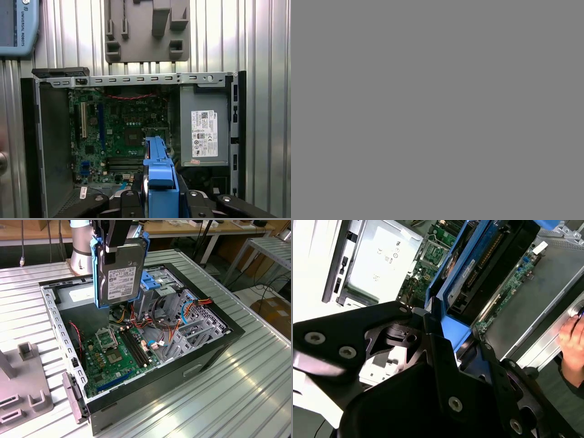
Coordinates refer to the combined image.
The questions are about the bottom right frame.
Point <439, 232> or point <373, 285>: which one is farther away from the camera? Point <439, 232>.
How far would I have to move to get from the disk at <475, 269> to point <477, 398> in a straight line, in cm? About 9.0 cm.
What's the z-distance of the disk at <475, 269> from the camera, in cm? About 13.0 cm.
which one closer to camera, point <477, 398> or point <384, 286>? Point <477, 398>.
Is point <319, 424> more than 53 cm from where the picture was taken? Yes.
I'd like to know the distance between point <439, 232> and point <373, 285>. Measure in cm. About 19.4 cm.
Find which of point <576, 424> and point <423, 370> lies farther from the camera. Point <576, 424>.
